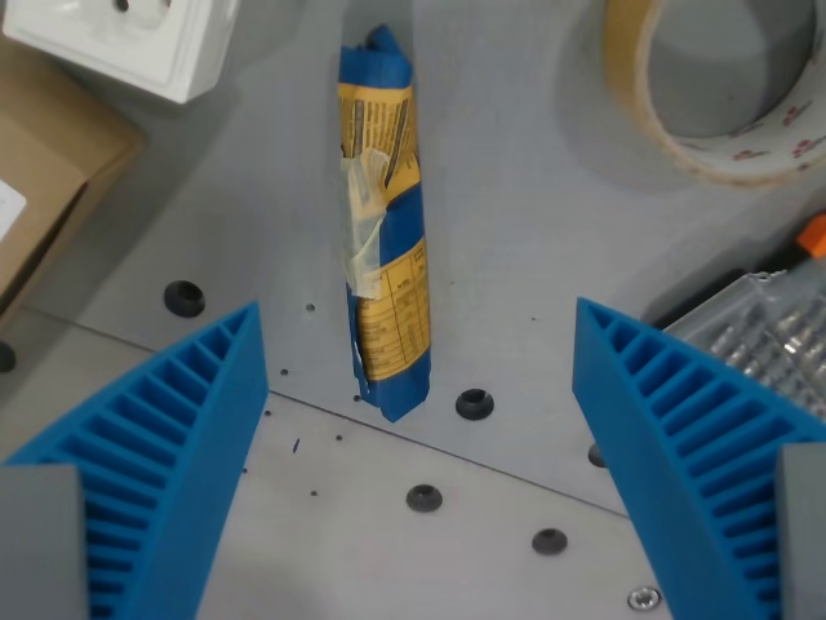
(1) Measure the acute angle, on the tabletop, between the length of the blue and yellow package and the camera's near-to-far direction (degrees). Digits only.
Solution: 3
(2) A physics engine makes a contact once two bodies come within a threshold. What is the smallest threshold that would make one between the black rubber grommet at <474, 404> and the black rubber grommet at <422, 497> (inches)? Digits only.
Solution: 1.7
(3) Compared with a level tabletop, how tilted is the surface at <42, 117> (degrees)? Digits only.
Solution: 89
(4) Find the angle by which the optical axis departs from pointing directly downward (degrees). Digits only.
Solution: 25
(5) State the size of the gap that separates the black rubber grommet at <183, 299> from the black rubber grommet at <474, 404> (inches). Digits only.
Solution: 4.8
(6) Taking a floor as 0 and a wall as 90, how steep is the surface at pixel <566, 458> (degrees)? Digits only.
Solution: 0
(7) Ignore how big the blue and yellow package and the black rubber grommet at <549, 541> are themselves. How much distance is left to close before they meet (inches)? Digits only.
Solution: 4.5
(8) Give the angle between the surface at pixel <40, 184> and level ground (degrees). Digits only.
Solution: 0
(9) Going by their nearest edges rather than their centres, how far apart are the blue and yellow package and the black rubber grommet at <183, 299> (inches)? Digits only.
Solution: 2.8
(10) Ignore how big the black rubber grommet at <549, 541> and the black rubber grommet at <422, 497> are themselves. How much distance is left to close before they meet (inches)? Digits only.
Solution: 2.1
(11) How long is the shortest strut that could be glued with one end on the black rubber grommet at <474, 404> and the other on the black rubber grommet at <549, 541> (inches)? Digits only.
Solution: 3.0
